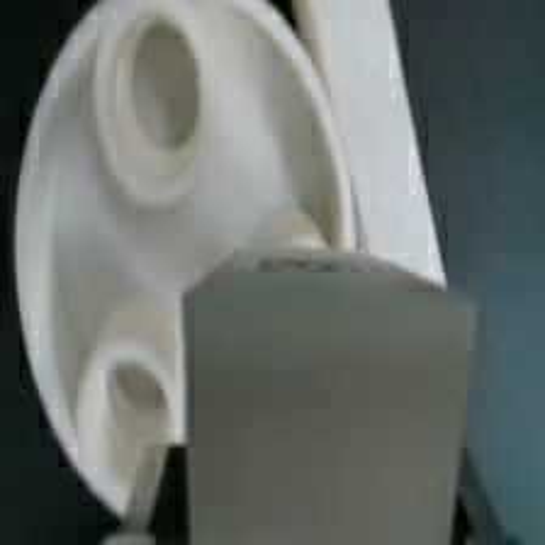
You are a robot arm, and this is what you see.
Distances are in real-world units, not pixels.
Straight-line distance, pixel <40, 307> to pixel <468, 135>?
Estimated: 159 millimeters.
how far away is pixel <468, 135> from the camera in this shot
Pixel <468, 135> sits about 154 millimeters away.
What distance is pixel <15, 171> from the camera at?
I'd estimate 133 millimeters.
How far back from the lens is pixel <59, 288>?
About 133 millimeters.
